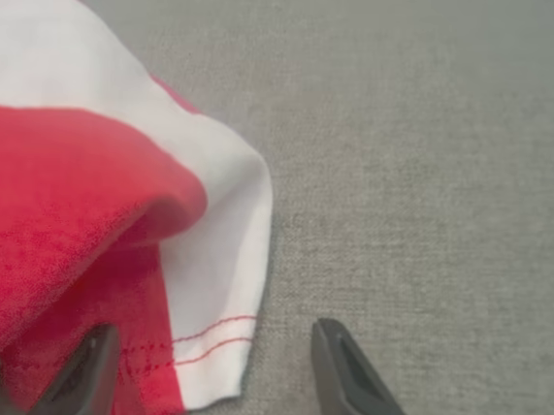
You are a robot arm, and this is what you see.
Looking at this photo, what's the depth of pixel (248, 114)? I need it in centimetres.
Roughly 16.3 cm.

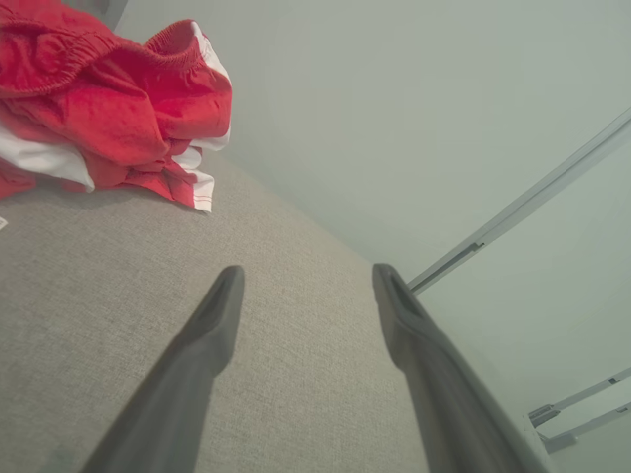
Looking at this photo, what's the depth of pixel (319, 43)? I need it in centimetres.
Roughly 65.7 cm.

